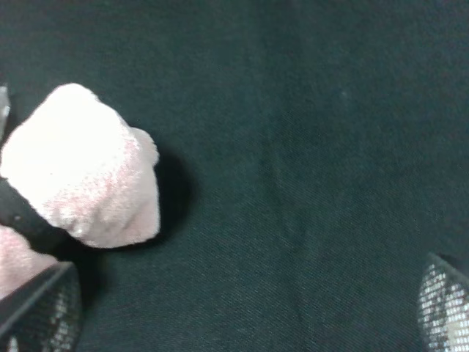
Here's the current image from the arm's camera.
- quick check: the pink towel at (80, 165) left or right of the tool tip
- Left
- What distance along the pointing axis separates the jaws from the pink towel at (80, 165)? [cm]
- 16.7 centimeters
